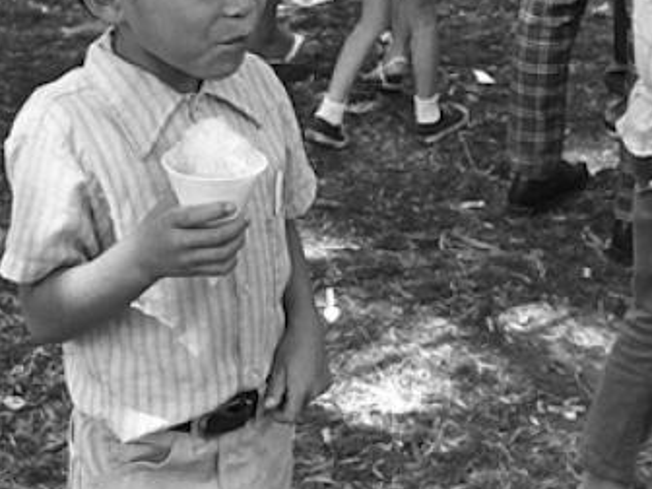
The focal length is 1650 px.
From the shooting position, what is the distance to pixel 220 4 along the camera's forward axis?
6.87 feet

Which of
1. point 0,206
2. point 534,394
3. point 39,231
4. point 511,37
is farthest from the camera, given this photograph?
point 511,37

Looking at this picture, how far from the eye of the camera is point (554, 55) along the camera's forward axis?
15.1ft

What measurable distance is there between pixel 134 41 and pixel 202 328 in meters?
0.40

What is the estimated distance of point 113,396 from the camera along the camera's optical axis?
2224mm

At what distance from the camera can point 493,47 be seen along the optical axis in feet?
19.7

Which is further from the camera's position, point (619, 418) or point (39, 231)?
point (619, 418)

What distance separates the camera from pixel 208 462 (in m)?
2.28

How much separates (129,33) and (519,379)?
2090 millimetres

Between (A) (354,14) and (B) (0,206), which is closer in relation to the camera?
(B) (0,206)

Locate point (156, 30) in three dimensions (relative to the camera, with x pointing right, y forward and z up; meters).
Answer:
(-0.22, 2.12, 0.28)

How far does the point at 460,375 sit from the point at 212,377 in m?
1.89

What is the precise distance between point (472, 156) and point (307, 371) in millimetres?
2985

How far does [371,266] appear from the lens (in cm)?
455

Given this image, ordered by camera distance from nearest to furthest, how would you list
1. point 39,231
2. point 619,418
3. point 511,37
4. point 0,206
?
point 39,231 < point 619,418 < point 0,206 < point 511,37

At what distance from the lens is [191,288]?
86.7 inches

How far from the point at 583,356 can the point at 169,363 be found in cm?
215

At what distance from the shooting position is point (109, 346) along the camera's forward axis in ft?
7.24

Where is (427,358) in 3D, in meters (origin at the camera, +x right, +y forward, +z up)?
(0.25, 4.11, -0.28)

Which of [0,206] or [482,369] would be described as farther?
[0,206]

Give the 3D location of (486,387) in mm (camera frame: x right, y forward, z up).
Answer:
(387, 4010, -345)

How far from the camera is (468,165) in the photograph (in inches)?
203

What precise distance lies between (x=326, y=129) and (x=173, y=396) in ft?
10.0
